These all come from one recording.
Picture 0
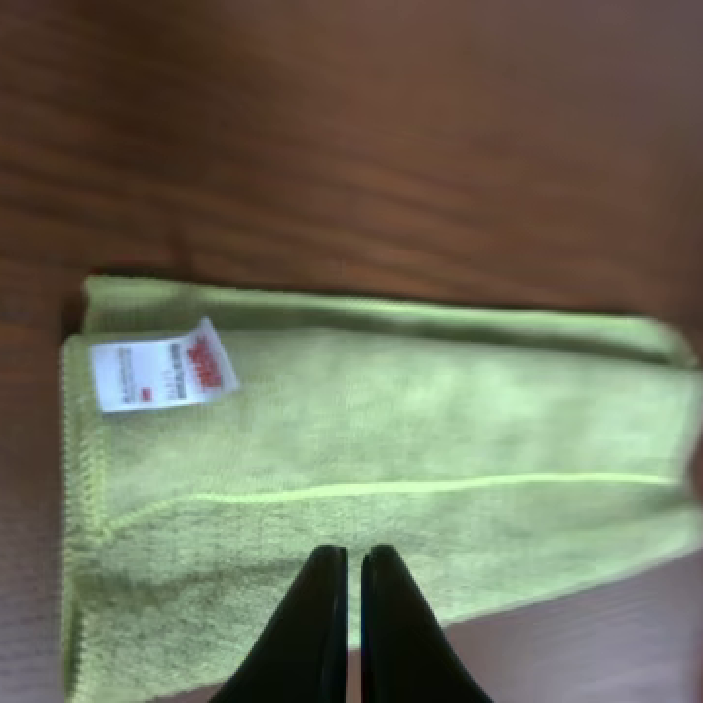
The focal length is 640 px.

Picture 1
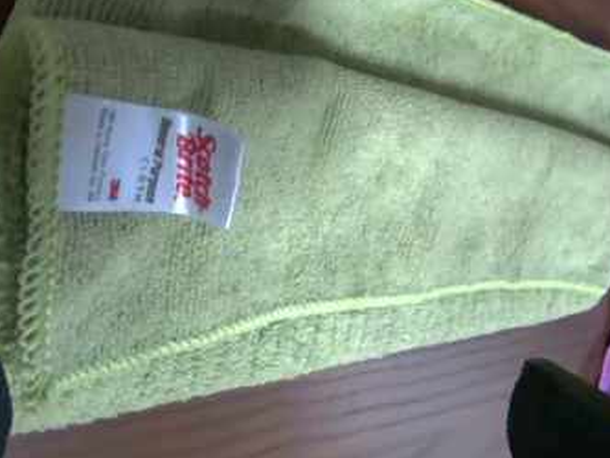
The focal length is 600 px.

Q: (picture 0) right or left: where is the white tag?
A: Left
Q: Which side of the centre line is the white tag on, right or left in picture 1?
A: Left
